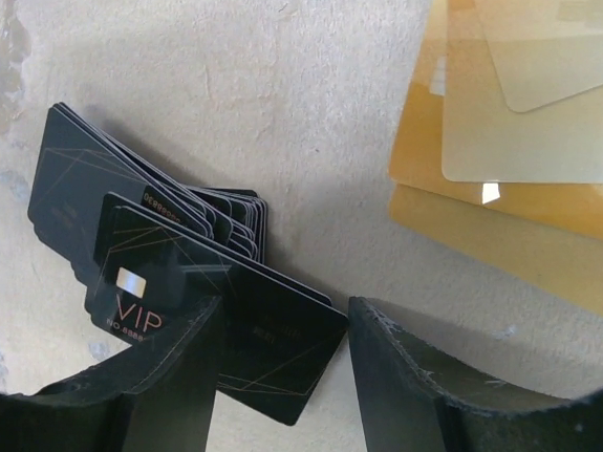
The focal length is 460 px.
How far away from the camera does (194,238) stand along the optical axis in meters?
0.149

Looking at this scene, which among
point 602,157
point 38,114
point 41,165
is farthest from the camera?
point 38,114

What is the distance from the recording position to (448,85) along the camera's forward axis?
105 millimetres

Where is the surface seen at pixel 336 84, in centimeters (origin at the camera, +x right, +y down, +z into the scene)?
(1.0, -4.3, 14.1)

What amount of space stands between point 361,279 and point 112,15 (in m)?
0.139

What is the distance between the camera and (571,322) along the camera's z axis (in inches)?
4.88

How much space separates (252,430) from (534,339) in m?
0.117

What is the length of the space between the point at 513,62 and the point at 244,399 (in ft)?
0.421

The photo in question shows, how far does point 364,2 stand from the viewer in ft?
0.432

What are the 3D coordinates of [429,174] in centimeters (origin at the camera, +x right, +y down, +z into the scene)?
(3.1, -1.2, 11.1)

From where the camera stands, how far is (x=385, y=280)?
147 millimetres

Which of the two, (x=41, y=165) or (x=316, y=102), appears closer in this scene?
(x=316, y=102)

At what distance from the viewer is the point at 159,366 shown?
0.276ft

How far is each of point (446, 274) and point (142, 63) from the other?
5.33 inches

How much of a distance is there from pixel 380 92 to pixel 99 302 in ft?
0.413

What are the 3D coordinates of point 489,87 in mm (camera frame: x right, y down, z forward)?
(41, -30, 101)

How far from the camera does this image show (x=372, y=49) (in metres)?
0.133

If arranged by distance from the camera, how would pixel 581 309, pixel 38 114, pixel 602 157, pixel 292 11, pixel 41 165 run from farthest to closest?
pixel 38 114 > pixel 41 165 > pixel 292 11 > pixel 581 309 > pixel 602 157

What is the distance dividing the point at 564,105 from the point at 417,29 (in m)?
0.048

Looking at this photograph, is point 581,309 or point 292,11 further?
point 292,11

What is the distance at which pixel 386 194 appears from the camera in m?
0.140

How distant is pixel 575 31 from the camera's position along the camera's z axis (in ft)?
0.304
